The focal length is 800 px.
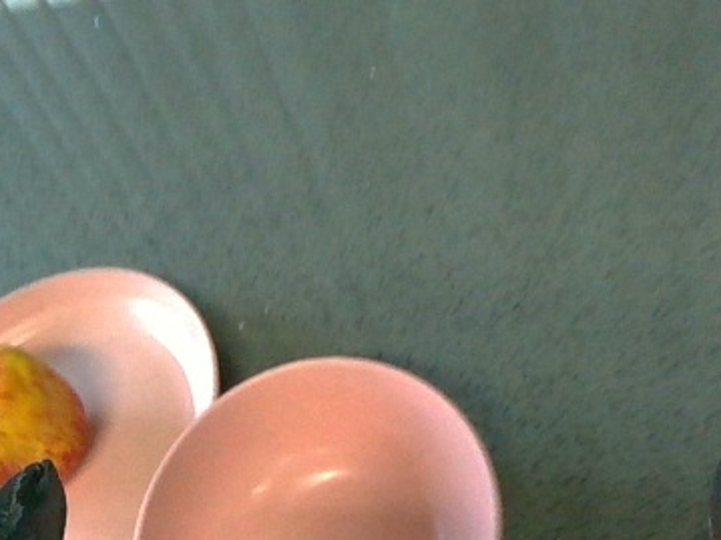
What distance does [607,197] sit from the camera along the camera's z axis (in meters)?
0.412

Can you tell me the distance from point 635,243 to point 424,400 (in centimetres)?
14.9

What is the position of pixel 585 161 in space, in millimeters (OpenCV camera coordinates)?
(117, -57, 431)

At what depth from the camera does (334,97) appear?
0.526m

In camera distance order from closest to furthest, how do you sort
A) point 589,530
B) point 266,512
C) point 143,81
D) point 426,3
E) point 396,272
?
point 589,530, point 266,512, point 396,272, point 426,3, point 143,81

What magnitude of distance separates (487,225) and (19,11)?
0.547 m

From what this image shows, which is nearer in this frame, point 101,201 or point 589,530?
point 589,530

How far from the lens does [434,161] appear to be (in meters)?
0.463

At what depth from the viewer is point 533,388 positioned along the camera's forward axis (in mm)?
354

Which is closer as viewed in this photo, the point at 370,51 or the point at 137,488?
the point at 137,488

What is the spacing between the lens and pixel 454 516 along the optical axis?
30.0 cm

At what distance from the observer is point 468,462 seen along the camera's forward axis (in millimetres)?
285

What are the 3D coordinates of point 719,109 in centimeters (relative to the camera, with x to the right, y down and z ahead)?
(18.4, -8.3, 42.9)

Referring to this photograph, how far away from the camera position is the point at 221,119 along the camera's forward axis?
21.46 inches

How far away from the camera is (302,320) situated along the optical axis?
41.4 centimetres

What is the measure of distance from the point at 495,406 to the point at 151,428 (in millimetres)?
170

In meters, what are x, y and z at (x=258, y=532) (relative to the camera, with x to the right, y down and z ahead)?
(-0.043, 0.111, 0.331)

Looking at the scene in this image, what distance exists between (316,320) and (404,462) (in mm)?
109

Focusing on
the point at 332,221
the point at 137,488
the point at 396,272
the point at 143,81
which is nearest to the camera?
the point at 137,488

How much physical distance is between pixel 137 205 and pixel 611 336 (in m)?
0.306

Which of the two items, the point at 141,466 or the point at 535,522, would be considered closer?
the point at 535,522

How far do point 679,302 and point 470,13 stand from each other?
0.263 meters

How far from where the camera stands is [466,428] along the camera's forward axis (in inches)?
11.26
